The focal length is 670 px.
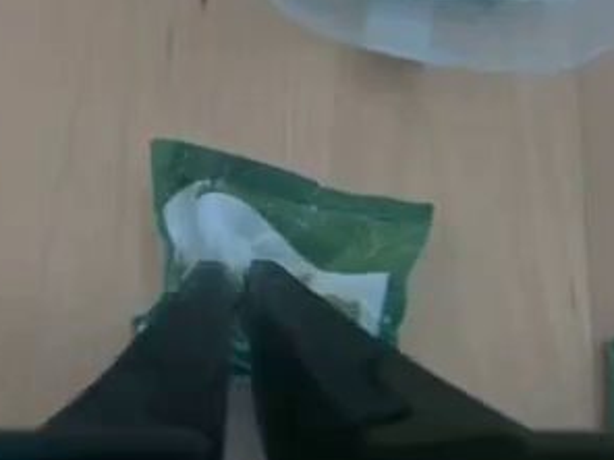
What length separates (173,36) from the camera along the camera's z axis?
120 millimetres

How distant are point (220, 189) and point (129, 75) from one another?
0.027m

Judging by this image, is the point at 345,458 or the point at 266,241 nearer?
the point at 345,458

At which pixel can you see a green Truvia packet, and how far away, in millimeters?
[303,235], 115 millimeters

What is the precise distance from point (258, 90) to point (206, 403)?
68 millimetres

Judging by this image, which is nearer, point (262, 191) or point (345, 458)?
point (345, 458)

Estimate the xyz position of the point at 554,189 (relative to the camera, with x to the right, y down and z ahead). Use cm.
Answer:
(4.3, -0.8, 13.2)

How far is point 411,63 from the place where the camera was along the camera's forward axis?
5.08 inches

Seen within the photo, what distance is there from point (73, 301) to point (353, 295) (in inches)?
1.79

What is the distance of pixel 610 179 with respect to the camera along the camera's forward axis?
5.34 inches

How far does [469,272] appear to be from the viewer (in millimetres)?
124

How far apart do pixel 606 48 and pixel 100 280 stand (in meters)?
0.107

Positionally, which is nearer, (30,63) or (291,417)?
(291,417)

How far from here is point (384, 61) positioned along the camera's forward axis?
0.418 feet

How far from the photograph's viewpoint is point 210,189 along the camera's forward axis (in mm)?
112

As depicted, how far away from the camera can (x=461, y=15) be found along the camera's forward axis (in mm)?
129

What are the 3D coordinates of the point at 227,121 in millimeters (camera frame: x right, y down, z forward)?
(-14, -19, 117)

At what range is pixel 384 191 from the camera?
12.2cm
